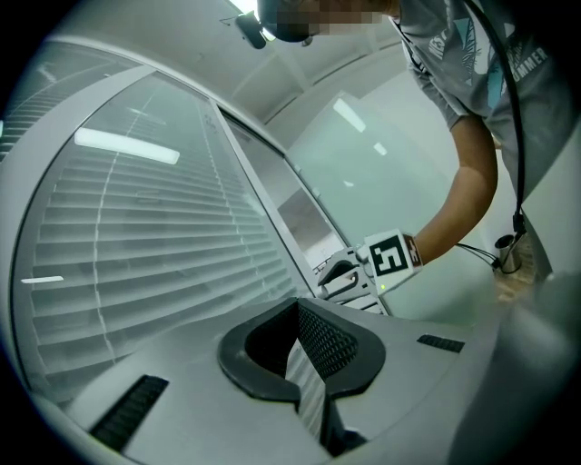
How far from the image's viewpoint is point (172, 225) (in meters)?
0.157

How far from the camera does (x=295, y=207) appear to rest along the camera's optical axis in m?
2.294

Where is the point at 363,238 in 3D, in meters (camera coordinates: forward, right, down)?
(1.240, 0.696, 0.060)

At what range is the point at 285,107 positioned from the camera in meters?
2.252

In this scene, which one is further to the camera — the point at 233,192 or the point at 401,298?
the point at 401,298

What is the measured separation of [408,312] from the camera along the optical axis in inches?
40.97

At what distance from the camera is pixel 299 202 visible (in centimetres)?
219.4

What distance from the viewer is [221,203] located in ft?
0.856

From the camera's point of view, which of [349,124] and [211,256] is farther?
[349,124]

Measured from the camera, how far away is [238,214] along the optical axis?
28.3cm

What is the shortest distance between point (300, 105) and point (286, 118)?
1.216 feet

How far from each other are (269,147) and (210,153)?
1312mm

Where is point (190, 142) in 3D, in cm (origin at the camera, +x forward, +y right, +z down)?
(27.0, -26.5, -23.5)

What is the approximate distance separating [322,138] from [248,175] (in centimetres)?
139.5

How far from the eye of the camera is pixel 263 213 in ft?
1.131

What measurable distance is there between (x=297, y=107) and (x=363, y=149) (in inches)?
77.95

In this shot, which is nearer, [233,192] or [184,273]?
[184,273]
